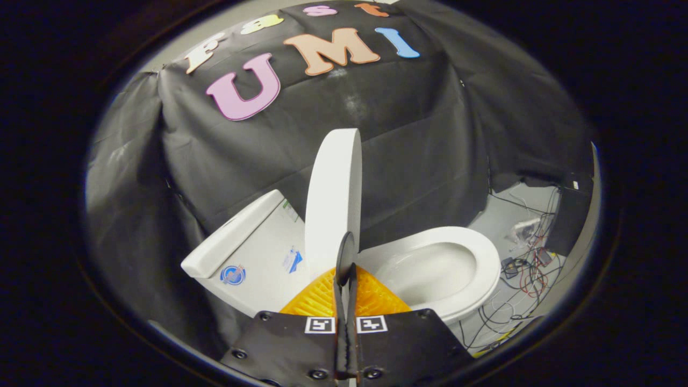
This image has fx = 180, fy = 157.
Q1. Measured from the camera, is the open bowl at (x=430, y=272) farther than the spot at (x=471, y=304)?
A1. Yes.

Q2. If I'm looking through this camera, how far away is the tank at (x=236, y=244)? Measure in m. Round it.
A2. I'd say 0.26 meters.

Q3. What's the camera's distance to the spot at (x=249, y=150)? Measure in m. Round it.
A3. Approximately 0.56 meters.

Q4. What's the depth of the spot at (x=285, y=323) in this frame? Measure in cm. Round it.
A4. Approximately 6 centimeters.

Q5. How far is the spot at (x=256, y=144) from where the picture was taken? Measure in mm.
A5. Looks like 560 millimeters.

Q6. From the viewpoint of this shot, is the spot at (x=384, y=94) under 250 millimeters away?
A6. No.

